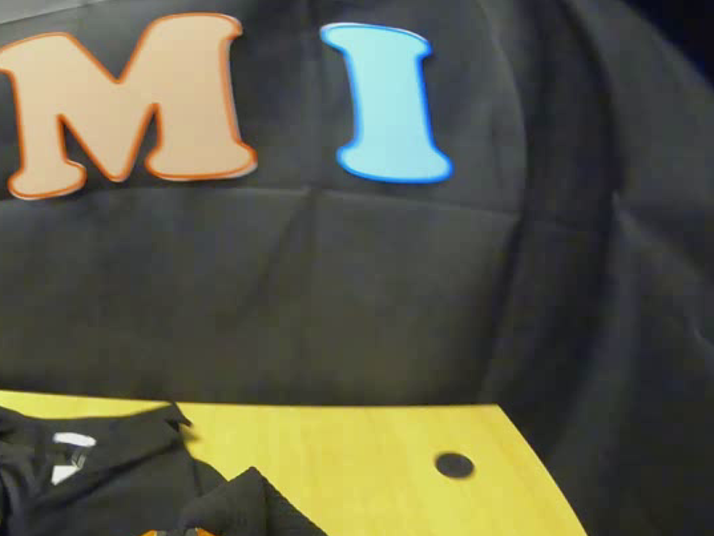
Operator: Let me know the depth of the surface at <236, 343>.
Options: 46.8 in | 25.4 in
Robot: 25.4 in
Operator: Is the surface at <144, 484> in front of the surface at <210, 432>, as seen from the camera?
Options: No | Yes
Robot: Yes
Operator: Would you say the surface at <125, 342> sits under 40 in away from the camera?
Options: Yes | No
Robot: Yes
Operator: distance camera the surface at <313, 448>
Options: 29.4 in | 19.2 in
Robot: 19.2 in
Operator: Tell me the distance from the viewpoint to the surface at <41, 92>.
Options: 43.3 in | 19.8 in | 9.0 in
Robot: 19.8 in
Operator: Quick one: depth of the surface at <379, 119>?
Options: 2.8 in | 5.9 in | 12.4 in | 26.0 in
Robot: 26.0 in
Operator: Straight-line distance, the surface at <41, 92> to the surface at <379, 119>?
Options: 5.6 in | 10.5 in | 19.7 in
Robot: 19.7 in
